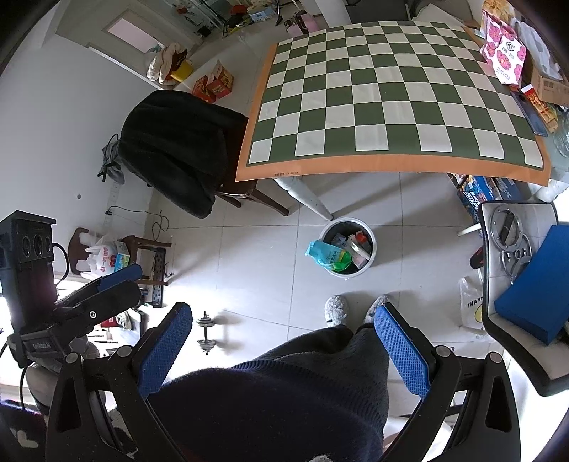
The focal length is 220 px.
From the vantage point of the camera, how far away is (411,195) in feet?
3.21

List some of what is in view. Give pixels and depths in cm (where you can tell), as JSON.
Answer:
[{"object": "teal-and-green packet", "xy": [327, 256], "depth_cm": 86.2}, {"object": "white chair", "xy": [544, 217]}, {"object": "dark coat", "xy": [178, 149], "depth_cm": 88.3}, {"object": "green-and-white checkered cloth", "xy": [384, 100], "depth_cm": 40.7}, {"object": "round grey waste bin", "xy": [368, 231], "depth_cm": 82.3}]

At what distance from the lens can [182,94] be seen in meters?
0.84

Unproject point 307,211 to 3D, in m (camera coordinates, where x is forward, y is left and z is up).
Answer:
(1.244, -0.137, 0.171)

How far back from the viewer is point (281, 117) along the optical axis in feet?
1.77

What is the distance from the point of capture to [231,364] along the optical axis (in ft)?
4.29

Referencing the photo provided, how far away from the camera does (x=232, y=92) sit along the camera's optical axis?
6.064 feet

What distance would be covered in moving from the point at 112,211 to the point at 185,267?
933mm

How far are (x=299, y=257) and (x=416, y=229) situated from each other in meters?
0.65

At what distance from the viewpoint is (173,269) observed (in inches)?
68.21

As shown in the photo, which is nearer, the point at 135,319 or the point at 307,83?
the point at 307,83

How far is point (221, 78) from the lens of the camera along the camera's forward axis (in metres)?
1.69

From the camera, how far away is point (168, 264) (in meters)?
1.78

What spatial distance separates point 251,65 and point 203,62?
5.055 feet

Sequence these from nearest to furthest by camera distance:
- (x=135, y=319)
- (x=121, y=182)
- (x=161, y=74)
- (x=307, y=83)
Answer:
(x=307, y=83) → (x=121, y=182) → (x=135, y=319) → (x=161, y=74)

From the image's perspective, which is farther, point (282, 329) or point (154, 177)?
point (282, 329)

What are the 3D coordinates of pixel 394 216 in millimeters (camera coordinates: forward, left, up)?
(1009, -568, 130)

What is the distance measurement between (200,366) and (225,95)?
2.57 m
